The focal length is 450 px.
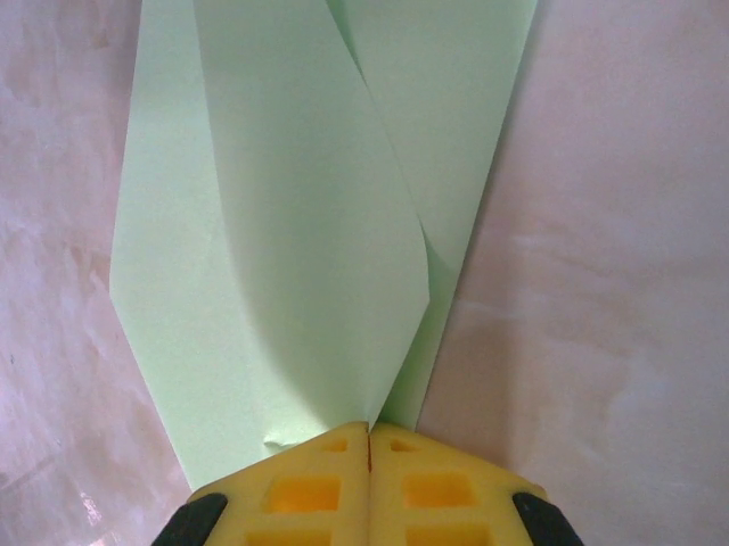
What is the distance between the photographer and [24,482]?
25.2 cm

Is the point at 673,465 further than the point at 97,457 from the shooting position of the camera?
No

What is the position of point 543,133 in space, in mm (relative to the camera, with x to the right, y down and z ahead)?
(27, -21, 66)

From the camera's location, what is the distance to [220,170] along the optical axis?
107 mm

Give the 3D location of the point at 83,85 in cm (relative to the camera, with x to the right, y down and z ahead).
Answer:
(-9.2, -6.3, 14.5)

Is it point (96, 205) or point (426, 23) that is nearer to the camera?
point (426, 23)

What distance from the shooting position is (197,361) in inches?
4.95

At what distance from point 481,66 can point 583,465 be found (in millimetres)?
65

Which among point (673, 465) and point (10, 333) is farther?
point (10, 333)

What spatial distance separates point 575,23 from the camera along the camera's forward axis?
0.202 ft

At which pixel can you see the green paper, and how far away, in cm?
[285, 228], 9.7 cm

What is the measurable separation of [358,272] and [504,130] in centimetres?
3.7

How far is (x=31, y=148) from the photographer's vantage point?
0.580ft

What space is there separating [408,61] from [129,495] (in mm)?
183

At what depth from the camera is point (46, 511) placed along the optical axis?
23.6 cm

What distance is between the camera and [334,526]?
57 mm

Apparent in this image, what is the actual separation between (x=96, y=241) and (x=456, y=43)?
139 mm

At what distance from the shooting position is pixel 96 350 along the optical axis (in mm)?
169
